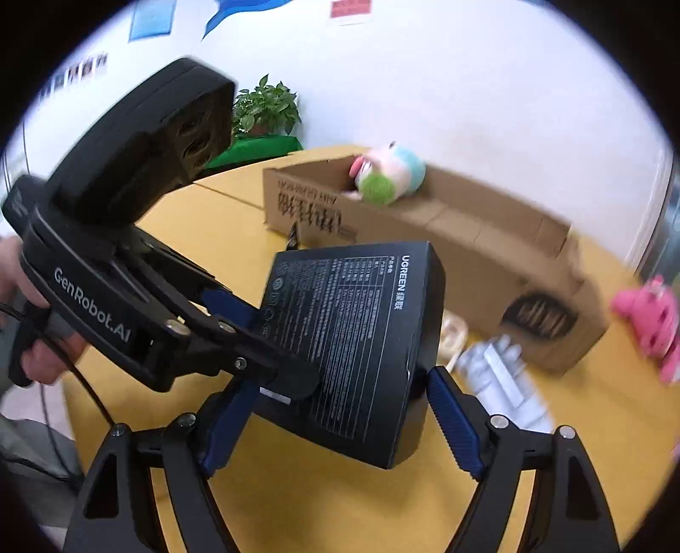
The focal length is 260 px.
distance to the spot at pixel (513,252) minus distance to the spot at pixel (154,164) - 303mm
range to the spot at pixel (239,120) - 1021mm
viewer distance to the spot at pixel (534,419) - 150mm
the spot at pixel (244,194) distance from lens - 483mm
